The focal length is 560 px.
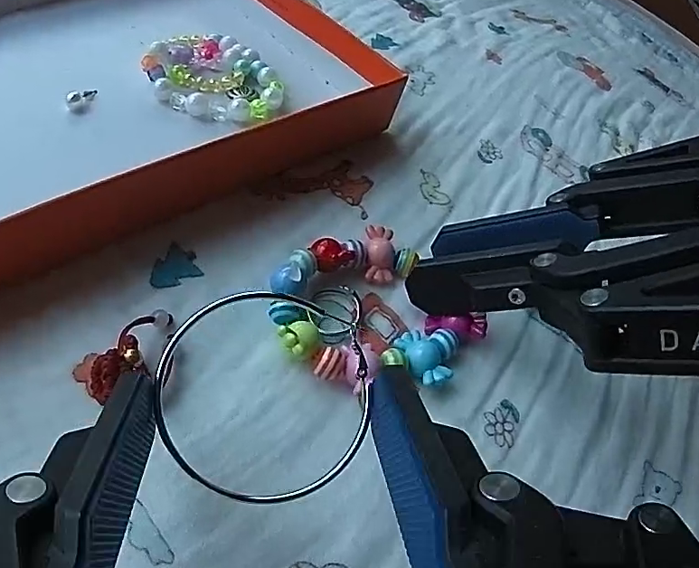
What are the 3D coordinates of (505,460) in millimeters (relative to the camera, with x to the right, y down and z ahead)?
(50, 56, 165)

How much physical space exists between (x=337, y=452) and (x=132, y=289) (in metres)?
0.082

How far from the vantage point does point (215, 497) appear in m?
0.139

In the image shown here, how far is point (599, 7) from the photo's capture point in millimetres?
445

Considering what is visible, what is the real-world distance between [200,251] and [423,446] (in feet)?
0.382

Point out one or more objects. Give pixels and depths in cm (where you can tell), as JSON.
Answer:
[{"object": "orange tray", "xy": [47, 231], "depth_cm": 15.0}, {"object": "pearl stud", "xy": [80, 100], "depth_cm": 20.8}, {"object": "bead bracelet", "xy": [214, 78]}, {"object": "red charm", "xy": [110, 367]}, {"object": "large silver ring", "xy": [259, 498]}]

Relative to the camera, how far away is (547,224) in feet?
0.576

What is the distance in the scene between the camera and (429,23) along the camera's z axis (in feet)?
1.095

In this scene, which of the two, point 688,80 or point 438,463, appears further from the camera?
point 688,80

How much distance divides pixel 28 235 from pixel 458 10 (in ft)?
1.090

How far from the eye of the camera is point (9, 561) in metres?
0.059

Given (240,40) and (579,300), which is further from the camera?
(240,40)

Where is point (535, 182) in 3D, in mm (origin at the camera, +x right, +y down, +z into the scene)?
(91, -47, 255)

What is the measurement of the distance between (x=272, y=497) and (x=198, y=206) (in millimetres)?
107

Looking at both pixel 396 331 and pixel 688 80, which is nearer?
pixel 396 331

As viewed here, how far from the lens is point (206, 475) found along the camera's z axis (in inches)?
5.58

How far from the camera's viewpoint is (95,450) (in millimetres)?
88

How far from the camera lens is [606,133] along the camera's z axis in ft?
1.002
